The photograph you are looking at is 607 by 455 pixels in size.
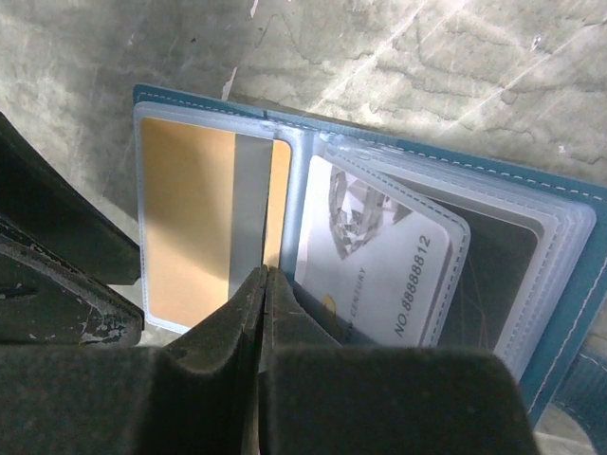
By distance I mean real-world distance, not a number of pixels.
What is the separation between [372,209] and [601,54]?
59mm

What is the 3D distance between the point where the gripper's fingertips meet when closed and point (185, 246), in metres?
0.034

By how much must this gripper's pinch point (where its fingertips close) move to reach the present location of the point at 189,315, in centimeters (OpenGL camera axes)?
(-3.4, -1.8, -2.0)

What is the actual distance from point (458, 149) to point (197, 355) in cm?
8.4

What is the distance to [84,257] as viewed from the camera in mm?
158

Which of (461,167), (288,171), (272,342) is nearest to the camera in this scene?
(272,342)

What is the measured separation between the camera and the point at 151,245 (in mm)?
159

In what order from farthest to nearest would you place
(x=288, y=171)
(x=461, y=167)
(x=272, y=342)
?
(x=288, y=171)
(x=461, y=167)
(x=272, y=342)

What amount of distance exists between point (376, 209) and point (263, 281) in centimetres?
4.5

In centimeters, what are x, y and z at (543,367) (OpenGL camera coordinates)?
(6.3, -3.7, -11.1)

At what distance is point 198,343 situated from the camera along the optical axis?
0.079 metres

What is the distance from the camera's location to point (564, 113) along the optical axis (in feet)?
0.322

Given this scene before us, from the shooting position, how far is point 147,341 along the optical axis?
0.213 meters

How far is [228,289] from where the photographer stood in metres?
0.158

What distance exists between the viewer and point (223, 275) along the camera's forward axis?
155 mm

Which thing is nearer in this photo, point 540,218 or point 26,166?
point 540,218

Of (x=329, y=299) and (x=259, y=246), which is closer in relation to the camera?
(x=329, y=299)

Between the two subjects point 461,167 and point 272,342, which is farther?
point 461,167

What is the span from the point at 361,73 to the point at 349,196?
0.037 metres

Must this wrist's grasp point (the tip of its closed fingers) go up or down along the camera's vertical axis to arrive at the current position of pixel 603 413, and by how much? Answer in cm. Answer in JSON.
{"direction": "down", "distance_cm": 3.1}

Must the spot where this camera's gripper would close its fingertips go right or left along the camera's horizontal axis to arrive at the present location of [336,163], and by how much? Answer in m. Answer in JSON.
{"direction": "right", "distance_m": 0.022}

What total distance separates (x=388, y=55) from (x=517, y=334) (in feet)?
0.261

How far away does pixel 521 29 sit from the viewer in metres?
0.097

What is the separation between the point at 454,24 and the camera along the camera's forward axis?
103mm

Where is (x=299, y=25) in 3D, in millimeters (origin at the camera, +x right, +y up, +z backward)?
(-1, 60, -122)

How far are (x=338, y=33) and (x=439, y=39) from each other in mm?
28

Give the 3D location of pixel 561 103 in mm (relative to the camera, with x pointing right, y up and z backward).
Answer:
(60, 29, -98)
